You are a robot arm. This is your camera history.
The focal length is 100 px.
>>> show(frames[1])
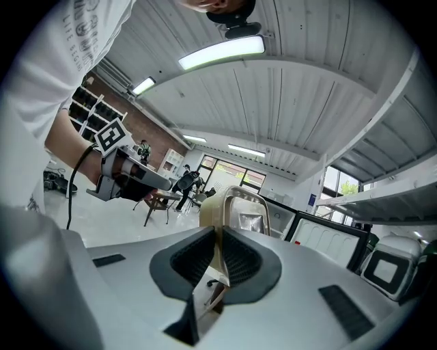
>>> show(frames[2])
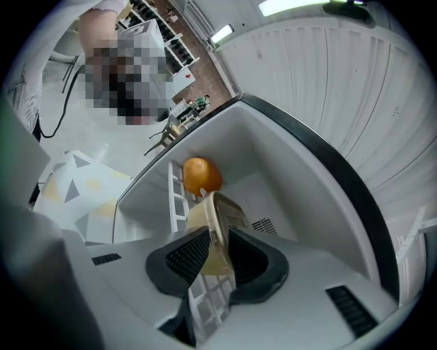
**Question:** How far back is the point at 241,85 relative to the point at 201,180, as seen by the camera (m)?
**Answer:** Approximately 2.92 metres.

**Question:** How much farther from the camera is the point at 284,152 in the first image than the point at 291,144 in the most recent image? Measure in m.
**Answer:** 2.70 metres.

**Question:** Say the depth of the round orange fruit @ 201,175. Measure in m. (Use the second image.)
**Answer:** Approximately 0.16 metres.

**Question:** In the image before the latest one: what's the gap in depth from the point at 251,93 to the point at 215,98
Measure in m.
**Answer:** Approximately 0.46 metres.

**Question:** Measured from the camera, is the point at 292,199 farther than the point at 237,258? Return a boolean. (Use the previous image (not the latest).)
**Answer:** True

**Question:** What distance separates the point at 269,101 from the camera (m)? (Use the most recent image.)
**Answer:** Approximately 2.43 metres.

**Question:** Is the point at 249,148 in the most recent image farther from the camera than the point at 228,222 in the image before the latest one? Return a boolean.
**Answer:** True

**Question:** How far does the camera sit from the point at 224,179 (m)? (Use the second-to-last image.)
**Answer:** Approximately 4.56 metres.

